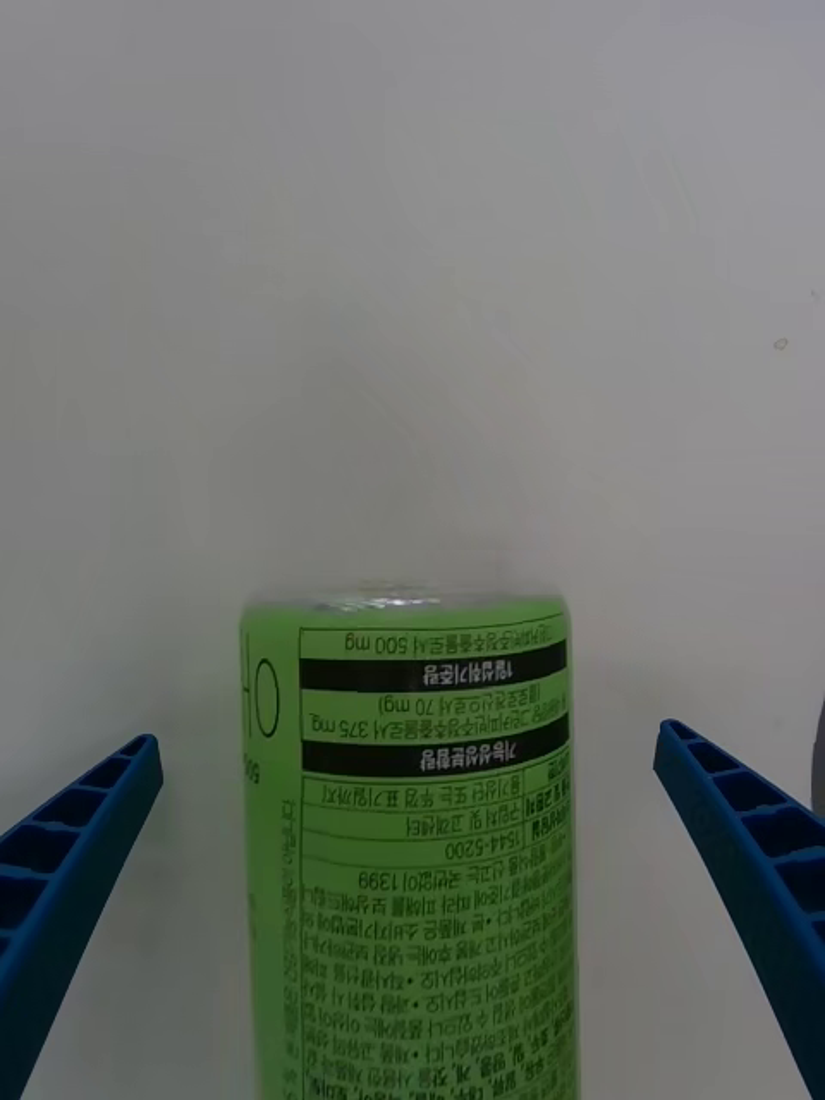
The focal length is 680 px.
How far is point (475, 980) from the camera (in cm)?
10.3
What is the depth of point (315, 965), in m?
0.106
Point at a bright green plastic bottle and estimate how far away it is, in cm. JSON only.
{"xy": [413, 861], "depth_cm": 10.2}
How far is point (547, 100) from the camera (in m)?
0.189
